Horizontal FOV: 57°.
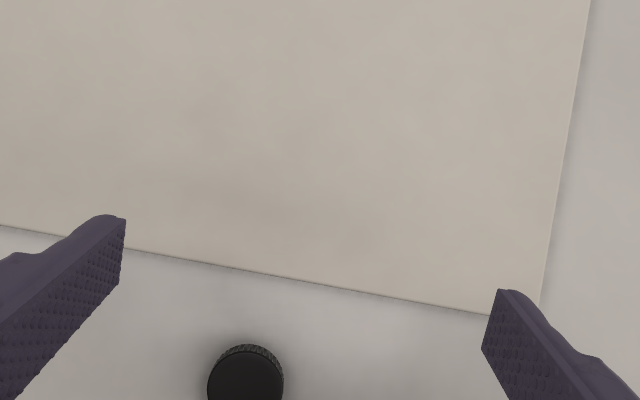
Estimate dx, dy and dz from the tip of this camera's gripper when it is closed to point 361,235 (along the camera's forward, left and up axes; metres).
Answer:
(0.073, -0.024, 0.013)

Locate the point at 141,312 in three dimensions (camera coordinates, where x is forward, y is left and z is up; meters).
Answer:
(0.276, 0.083, -0.052)

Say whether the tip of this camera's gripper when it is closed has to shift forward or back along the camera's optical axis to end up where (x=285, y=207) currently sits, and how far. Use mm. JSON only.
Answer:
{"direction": "forward", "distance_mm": 71}

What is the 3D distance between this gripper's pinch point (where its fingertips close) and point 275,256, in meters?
0.072

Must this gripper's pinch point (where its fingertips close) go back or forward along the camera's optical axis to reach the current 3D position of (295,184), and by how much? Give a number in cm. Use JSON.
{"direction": "forward", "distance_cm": 7.2}

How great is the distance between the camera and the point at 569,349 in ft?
0.535

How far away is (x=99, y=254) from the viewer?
177 millimetres

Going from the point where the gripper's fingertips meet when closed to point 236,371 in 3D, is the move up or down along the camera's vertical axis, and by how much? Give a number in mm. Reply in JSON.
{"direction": "down", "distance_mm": 46}

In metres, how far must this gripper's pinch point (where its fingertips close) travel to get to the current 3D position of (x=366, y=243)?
0.078

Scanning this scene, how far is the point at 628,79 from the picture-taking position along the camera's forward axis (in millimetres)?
292

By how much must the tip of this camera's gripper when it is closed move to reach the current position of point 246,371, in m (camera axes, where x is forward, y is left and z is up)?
(0.056, 0.028, -0.046)

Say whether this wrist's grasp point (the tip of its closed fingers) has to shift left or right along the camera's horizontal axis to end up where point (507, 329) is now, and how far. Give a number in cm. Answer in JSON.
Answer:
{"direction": "right", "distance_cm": 6.4}

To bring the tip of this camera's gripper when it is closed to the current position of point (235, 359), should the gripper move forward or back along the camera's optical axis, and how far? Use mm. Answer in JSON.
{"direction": "forward", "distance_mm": 56}

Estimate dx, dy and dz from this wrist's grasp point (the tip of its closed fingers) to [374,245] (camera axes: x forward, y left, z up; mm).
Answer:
(73, -30, 8)

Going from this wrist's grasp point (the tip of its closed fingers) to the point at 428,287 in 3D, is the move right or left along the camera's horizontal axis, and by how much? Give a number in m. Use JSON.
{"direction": "right", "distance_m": 0.055}

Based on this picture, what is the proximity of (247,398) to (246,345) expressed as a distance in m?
0.024

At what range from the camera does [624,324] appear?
28.8cm

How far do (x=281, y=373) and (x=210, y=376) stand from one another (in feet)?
0.103

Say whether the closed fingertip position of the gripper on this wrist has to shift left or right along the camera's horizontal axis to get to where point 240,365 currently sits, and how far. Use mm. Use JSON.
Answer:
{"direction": "left", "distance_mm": 31}

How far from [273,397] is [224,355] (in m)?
0.029
